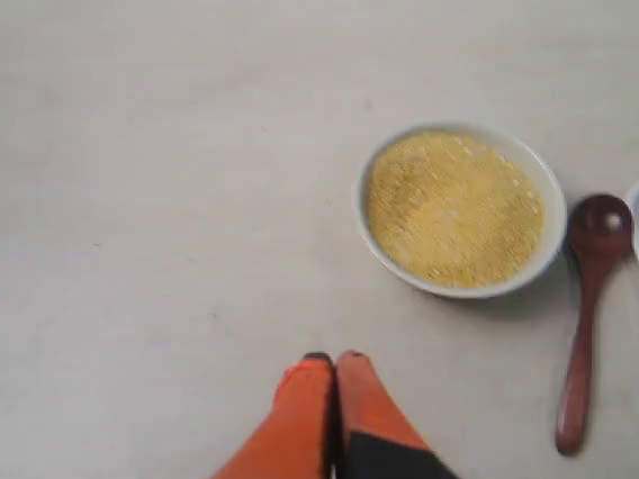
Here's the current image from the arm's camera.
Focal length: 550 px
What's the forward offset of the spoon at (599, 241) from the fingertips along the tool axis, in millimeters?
242 millimeters

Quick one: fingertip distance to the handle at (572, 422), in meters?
0.247 meters

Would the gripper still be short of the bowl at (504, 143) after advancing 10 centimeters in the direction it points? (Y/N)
Y

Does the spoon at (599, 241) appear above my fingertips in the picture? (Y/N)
Y

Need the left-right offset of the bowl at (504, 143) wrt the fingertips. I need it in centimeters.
right 10.8 centimeters

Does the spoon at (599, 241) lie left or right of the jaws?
right

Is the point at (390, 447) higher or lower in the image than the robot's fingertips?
lower

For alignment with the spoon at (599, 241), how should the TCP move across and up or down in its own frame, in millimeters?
right 173 millimeters, down 54 millimeters

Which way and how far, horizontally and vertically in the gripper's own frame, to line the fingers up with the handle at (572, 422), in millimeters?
right 134 millimeters, down 133 millimeters

